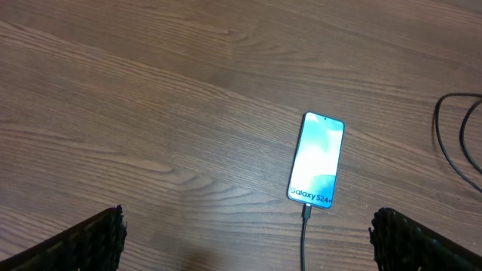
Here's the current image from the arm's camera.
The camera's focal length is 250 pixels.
slim blue-screen smartphone pixel = (318, 159)
